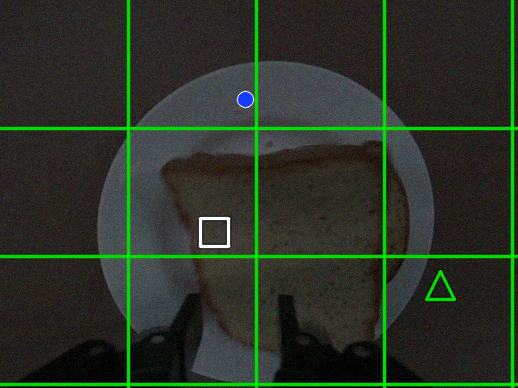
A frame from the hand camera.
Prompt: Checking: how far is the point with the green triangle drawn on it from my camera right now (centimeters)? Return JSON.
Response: {"result_cm": 28.1}

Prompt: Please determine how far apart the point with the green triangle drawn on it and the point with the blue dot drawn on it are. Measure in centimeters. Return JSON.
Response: {"result_cm": 22.7}

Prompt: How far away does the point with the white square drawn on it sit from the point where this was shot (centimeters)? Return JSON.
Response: {"result_cm": 18.2}

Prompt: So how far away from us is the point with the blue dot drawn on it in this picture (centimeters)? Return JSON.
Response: {"result_cm": 20.9}

